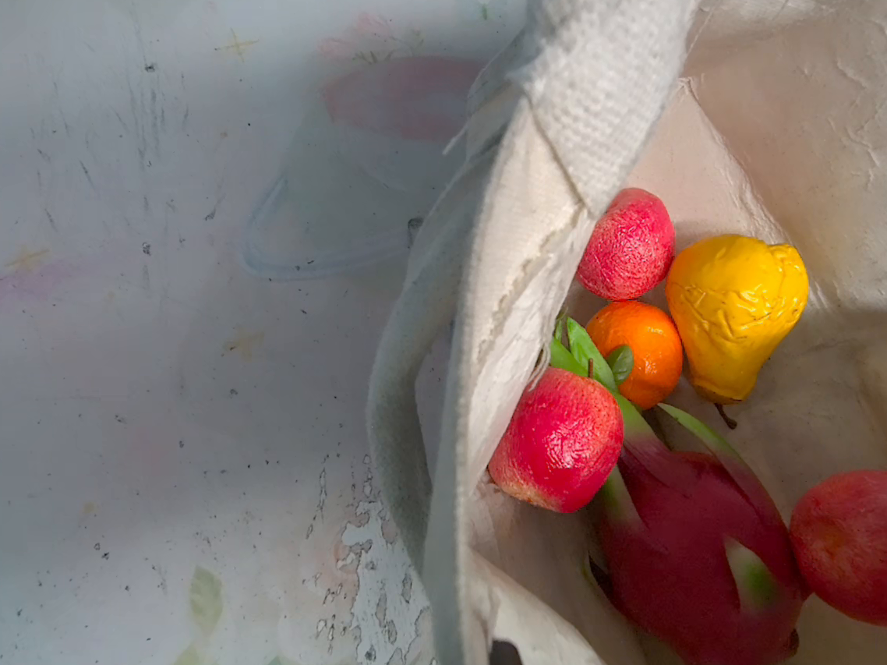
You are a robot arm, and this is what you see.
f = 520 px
How far off is the dragon fruit at (692, 556) from whoever took this picture? [centimetres]

20.5 cm

the yellow pear at (736, 309) broader than 10 cm
(Y/N)

N

Where along the depth axis is the yellow pear at (736, 309), counting from the camera? [centimetres]

24.0 cm

how far away is the dragon fruit at (692, 556) from the yellow pear at (736, 309)
[centimetres]

10.4 cm

